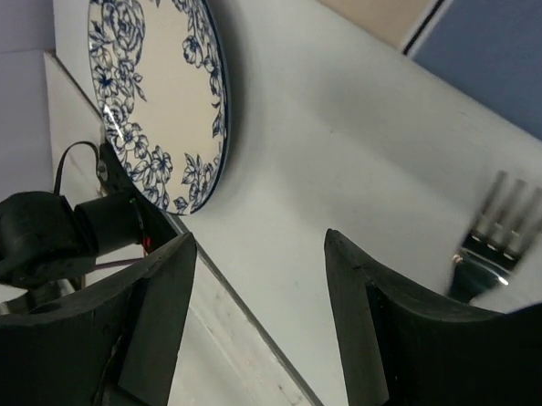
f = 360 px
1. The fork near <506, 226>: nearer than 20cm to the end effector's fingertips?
Yep.
